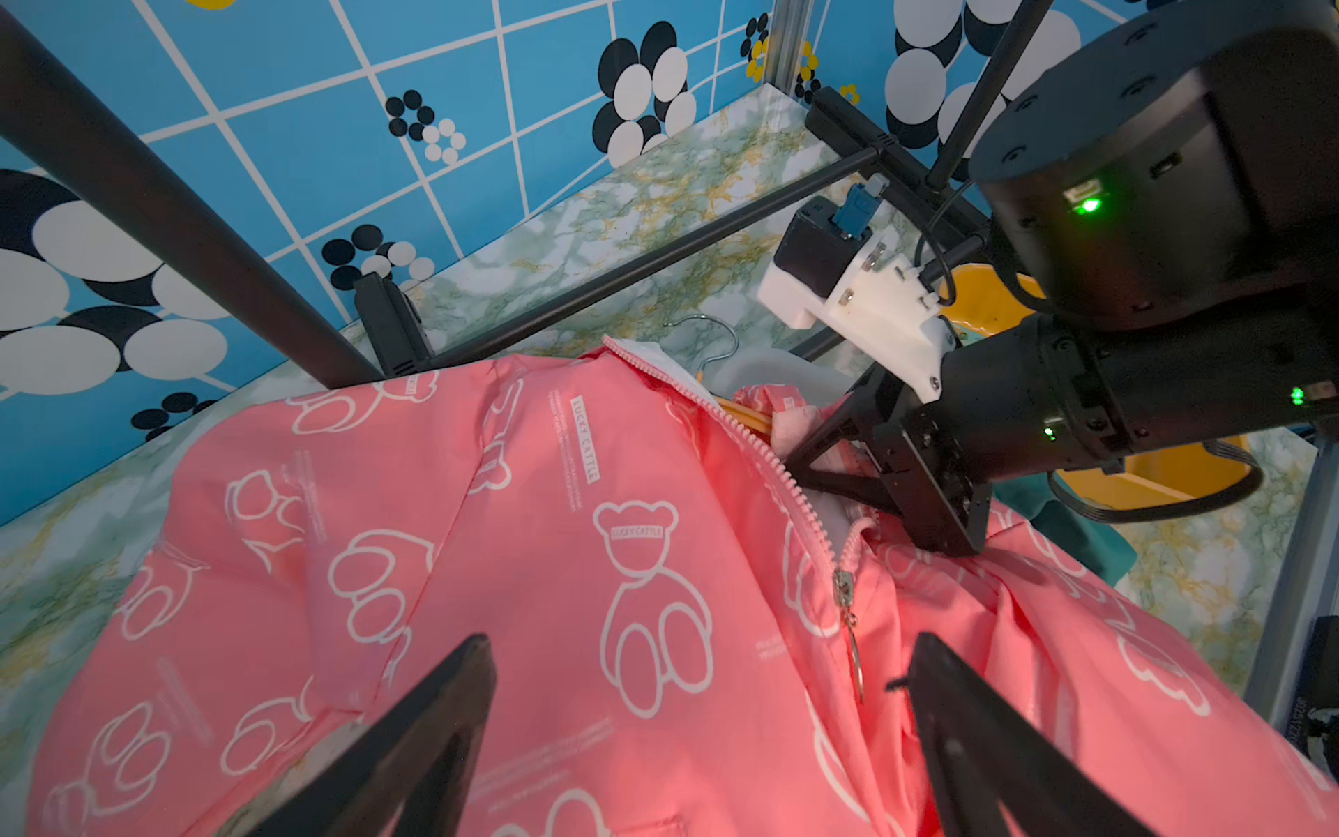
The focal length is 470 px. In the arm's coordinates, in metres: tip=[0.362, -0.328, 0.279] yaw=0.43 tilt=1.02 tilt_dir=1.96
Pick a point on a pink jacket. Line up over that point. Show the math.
Pink jacket: pixel (579, 544)
Spot straight below the gripper: (676, 674)
Gap right in the image ≈ -0.040 m
Gap up in the image ≈ 0.044 m
Image right, in the arm's axes = (cos(yaw), sin(yaw)) = (cos(0.43), sin(0.43)) = (0.909, 0.417)
Image up, in the arm's axes = (-sin(yaw), cos(yaw)) = (-0.417, 0.909)
Move = gap right × image right + gap up × image up = -0.040 × (0.909, 0.417) + 0.044 × (-0.417, 0.909) = (-0.055, 0.023) m
Goal = tip + move = (0.362, -0.328) + (-0.055, 0.023) = (0.307, -0.305) m
Length of the move = √((-0.055)² + 0.023²) = 0.060 m
Lined up before moving (within 0.02 m)? 0.060 ≥ 0.02, so no
